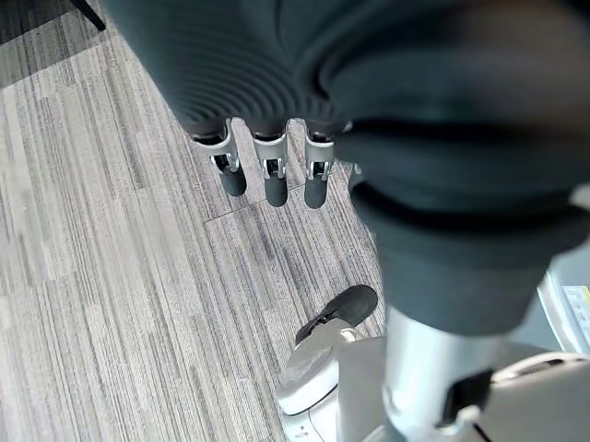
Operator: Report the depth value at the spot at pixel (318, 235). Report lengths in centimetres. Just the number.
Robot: 57.4
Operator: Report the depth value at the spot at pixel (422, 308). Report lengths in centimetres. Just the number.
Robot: 7.2
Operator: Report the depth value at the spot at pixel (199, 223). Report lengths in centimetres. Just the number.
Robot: 61.6
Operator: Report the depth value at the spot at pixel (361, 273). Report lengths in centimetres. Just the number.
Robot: 55.3
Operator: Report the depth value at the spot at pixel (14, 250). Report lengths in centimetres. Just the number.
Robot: 66.0
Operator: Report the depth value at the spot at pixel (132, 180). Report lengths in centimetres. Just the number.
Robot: 65.0
